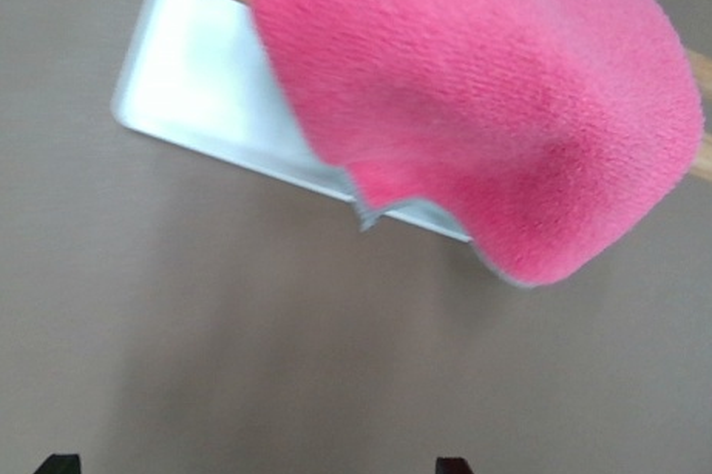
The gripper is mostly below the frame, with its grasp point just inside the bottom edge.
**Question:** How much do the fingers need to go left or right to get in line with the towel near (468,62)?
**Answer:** Right 0.050 metres.

